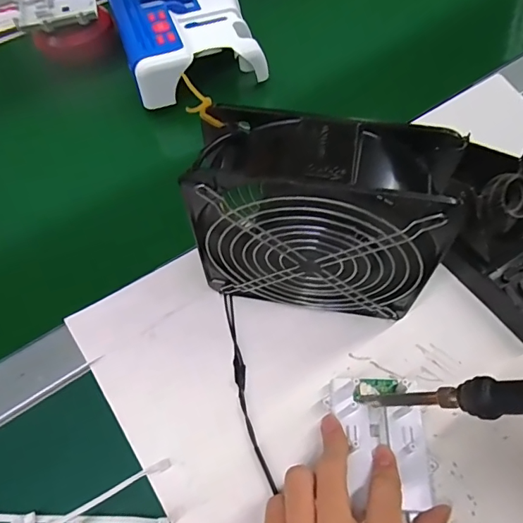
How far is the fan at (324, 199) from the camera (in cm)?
30.9
